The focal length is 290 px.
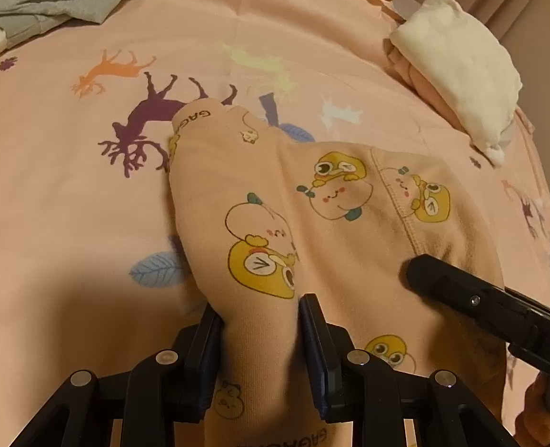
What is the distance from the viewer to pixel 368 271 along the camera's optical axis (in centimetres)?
14.1

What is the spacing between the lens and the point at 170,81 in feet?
0.701

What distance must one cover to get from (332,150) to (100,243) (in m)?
0.146

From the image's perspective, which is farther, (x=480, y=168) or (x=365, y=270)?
(x=480, y=168)

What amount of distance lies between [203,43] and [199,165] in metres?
0.211

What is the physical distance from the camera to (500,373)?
107mm

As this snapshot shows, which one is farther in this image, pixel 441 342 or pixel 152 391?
pixel 441 342

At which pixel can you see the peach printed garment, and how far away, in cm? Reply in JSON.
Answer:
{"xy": [315, 211], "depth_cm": 15.9}

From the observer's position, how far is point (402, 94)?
0.379 m

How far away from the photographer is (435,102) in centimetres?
40.3

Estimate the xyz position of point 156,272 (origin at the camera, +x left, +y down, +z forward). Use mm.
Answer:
(59, 24, 136)

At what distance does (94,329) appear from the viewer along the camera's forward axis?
0.108 metres

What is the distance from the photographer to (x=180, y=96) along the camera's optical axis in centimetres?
20.9

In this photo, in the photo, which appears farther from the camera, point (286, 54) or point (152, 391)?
point (286, 54)

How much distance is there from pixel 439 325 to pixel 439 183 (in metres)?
0.080

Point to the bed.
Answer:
(6, 211)

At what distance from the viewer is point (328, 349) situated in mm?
82

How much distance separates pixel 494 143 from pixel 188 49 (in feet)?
1.587

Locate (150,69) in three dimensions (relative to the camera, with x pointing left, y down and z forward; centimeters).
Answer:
(10.7, -13.5, 21.4)
